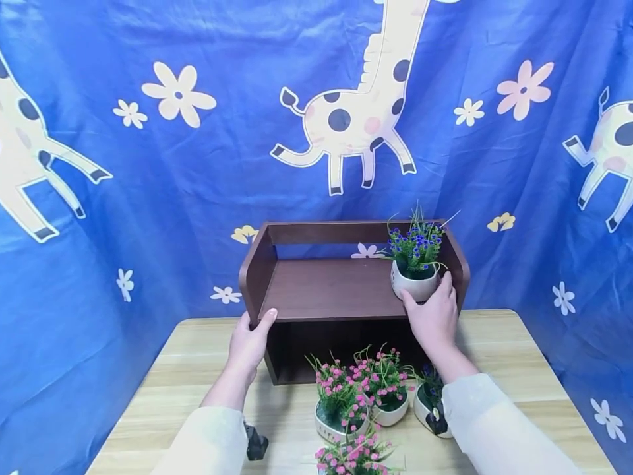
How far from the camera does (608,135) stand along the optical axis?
0.473 metres

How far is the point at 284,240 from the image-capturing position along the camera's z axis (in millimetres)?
723

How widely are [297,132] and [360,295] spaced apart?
0.367 m

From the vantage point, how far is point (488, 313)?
0.899 meters

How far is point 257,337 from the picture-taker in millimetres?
561

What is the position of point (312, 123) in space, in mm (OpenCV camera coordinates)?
(-5, -225, 563)

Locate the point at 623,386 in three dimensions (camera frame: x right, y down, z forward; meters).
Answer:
(0.559, 0.306, 0.486)

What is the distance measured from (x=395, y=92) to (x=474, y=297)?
674mm

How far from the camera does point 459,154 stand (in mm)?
586

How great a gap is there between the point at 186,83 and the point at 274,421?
725 millimetres

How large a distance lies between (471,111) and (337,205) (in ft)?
1.073

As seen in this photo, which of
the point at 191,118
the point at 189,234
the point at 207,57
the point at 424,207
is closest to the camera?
the point at 207,57

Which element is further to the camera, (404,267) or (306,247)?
(306,247)

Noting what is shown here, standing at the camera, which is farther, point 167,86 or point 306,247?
point 306,247

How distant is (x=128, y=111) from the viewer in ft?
1.906

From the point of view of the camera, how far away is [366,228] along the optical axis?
714 millimetres

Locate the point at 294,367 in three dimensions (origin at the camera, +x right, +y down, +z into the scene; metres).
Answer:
(-0.052, 0.354, 0.787)

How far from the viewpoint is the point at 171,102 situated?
558 millimetres

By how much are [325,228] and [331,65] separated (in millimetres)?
348

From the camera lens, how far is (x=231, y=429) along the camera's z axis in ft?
1.458

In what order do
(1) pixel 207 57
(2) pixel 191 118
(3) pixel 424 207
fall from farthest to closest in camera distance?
1. (3) pixel 424 207
2. (2) pixel 191 118
3. (1) pixel 207 57

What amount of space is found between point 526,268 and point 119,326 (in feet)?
3.178

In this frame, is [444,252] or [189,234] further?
[189,234]
